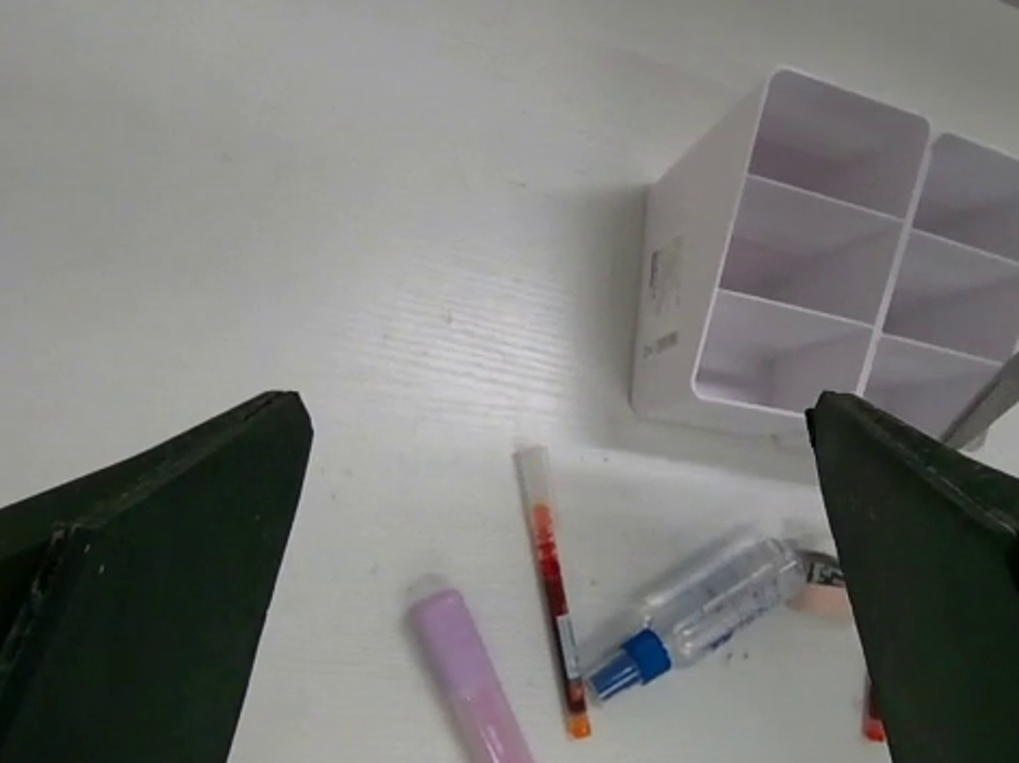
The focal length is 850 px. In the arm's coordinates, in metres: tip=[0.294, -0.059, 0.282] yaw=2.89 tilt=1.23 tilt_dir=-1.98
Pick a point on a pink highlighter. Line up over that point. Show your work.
Pink highlighter: pixel (440, 619)
Where the gripper would land: (343, 518)
Offset right in the picture ≈ 0.044 m
Offset up in the picture ≈ -0.044 m
Picture right, in the arm's axes = (cos(yaw), sin(yaw)) = (cos(2.89), sin(2.89)) = (-0.969, 0.249)
Picture up, in the arm's axes = (-sin(yaw), cos(yaw)) = (-0.249, -0.969)
Move = offset right × picture right + offset up × picture up = 0.044 × (-0.969, 0.249) + (-0.044) × (-0.249, -0.969) = (-0.032, 0.054) m
Goal = tip + move = (0.294, -0.059) + (-0.032, 0.054) = (0.262, -0.005) m
Length of the move = √((-0.032)² + 0.054²) = 0.063 m
Lined up to begin with (within 0.02 m)? 0.063 ≥ 0.02, so no
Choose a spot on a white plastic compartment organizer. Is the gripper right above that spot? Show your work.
White plastic compartment organizer: pixel (838, 249)
Where the gripper would land: (343, 518)
Offset right in the picture ≈ 0.237 m
Offset up in the picture ≈ 0.142 m
Picture right, in the arm's axes = (cos(yaw), sin(yaw)) = (cos(2.89), sin(2.89)) = (-0.969, 0.249)
Picture up, in the arm's axes = (-sin(yaw), cos(yaw)) = (-0.249, -0.969)
Move = offset right × picture right + offset up × picture up = 0.237 × (-0.969, 0.249) + 0.142 × (-0.249, -0.969) = (-0.265, -0.079) m
Goal = tip + move = (0.294, -0.059) + (-0.265, -0.079) = (0.029, -0.138) m
Length of the move = √((-0.265)² + (-0.079)²) = 0.277 m
Lined up (within 0.02 m)? 0.277 ≥ 0.02, so no
